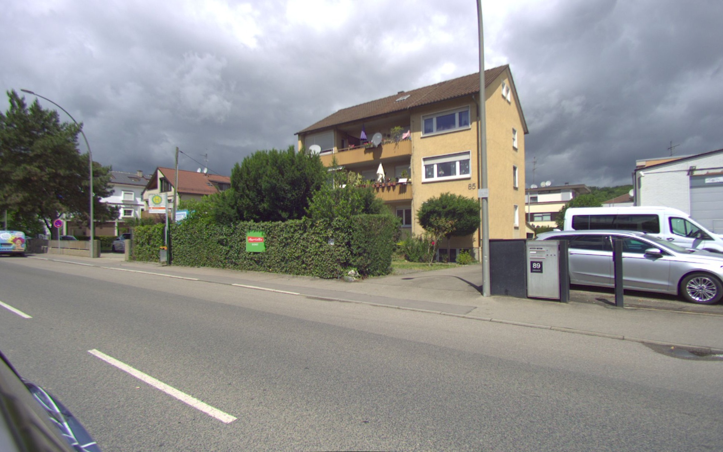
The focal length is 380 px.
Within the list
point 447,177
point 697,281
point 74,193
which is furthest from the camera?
point 74,193

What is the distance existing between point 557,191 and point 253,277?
2122 inches

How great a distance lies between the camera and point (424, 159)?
23.3m

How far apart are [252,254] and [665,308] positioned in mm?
12351

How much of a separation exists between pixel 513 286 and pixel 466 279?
310 cm

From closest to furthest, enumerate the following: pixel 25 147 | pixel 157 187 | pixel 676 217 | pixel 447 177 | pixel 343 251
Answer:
1. pixel 343 251
2. pixel 676 217
3. pixel 447 177
4. pixel 25 147
5. pixel 157 187

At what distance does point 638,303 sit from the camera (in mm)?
7434

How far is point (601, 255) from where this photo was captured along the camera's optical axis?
8.84m

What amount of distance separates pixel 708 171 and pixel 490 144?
12728mm

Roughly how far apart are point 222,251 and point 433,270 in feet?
28.9

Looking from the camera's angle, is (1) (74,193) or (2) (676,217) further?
(1) (74,193)

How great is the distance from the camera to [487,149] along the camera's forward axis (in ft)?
70.6

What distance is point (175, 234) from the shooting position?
18.0 metres

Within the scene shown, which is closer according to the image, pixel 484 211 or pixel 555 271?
pixel 555 271

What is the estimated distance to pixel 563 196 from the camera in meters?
54.4

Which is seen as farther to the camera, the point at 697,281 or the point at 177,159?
the point at 177,159

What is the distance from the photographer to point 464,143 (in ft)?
71.3

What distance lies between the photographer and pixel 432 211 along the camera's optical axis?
1959 centimetres

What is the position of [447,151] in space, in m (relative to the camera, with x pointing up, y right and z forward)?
(4.20, 5.45, 22.30)

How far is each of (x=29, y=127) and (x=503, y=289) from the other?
127 feet

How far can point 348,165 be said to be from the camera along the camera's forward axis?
2736cm

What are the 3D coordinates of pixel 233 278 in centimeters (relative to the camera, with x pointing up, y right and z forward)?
(-178, -420, 1286)

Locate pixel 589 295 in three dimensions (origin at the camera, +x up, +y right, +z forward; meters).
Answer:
(-1.54, 5.22, 8.38)
